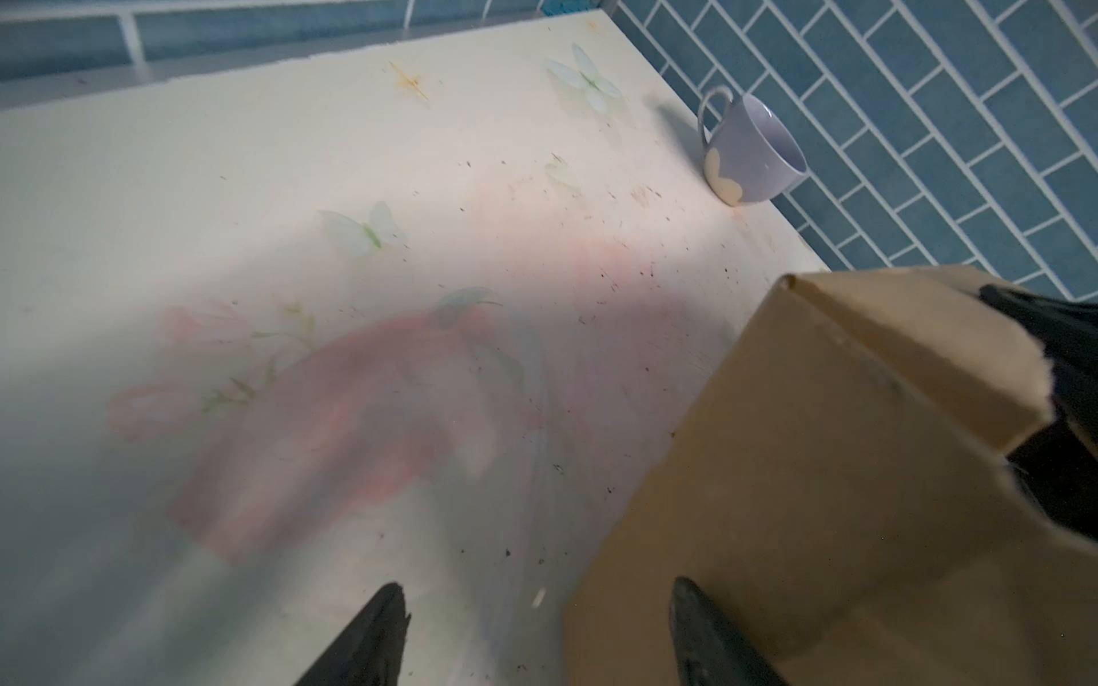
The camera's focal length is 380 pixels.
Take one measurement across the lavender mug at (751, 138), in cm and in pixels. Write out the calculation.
Physical span ≈ 12.6 cm
Edge pixels: (703, 172), (780, 120)
Span in the image = √((780 − 703)² + (172 − 120)²) = 93 px
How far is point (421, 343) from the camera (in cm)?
21.4
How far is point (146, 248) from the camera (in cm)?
16.8
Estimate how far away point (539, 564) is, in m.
0.20
